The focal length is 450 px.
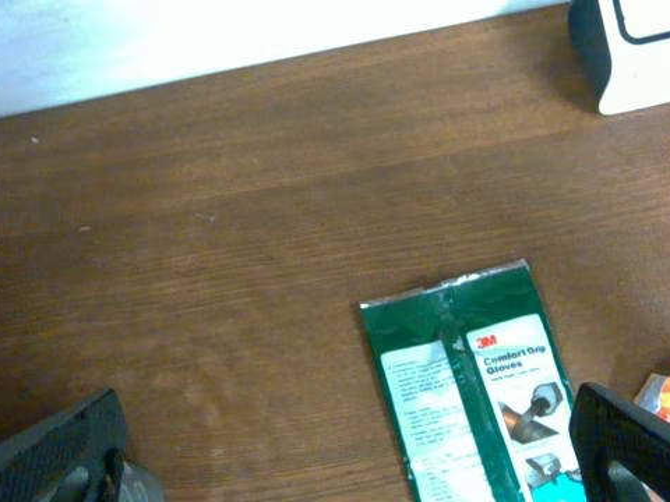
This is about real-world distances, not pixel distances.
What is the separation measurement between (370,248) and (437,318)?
8.5cm

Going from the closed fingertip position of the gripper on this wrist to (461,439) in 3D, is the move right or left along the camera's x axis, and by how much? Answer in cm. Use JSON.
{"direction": "right", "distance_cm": 9.0}

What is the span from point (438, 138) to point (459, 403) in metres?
0.24

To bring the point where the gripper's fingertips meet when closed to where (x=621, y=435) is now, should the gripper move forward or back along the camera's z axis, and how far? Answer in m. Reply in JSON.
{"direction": "back", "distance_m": 0.018}

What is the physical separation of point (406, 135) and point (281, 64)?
159 millimetres

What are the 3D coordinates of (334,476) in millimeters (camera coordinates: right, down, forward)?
(0, 172, 345)

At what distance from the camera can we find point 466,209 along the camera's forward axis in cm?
40.1

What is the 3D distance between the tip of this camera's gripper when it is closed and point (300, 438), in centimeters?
28.7

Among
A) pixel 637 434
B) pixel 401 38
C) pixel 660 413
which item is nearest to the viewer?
pixel 637 434

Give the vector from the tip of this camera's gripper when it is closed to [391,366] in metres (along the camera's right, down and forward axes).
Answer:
(0.042, 0.057, 0.260)

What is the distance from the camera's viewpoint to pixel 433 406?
1.107 ft

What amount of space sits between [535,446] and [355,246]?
21.0 cm

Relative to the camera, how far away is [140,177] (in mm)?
456

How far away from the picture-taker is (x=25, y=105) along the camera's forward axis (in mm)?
498

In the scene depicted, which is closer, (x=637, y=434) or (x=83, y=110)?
(x=637, y=434)

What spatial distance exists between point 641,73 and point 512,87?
4.24 inches

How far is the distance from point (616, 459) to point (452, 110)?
1.321 ft

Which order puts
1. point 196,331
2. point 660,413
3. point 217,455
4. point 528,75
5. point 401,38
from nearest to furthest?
point 660,413
point 217,455
point 196,331
point 528,75
point 401,38

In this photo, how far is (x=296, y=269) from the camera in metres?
0.40

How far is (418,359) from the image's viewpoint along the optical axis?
352 mm

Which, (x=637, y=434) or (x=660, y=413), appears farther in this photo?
(x=660, y=413)

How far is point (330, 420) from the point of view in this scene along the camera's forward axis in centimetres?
35.8

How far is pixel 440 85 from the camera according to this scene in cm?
44.7

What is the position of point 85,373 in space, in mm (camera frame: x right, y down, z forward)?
(-216, 106, 397)

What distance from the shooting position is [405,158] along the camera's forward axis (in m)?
0.43

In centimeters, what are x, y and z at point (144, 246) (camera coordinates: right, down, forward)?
(-17.9, -0.5, 43.0)

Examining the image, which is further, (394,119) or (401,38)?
(401,38)
